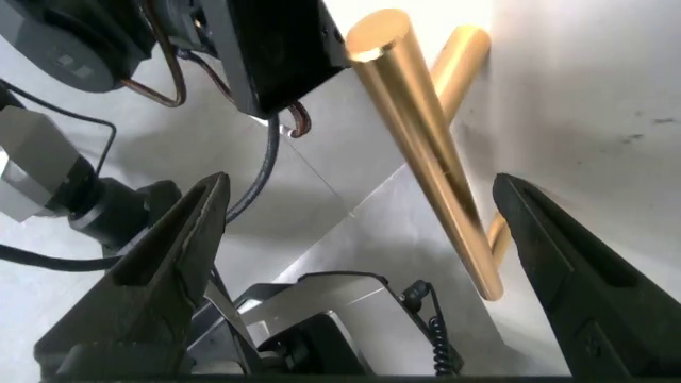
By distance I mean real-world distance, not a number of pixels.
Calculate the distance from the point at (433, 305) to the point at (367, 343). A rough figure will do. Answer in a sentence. As the crow flies, the point at (433, 305) to the point at (367, 343) is 170 millimetres.
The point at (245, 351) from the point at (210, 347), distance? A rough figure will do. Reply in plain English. Straight-line distance, the point at (245, 351) to the point at (210, 347): 69 millimetres.
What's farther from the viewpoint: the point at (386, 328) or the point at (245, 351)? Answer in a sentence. Of the point at (386, 328) and the point at (245, 351), the one with the larger depth is the point at (386, 328).
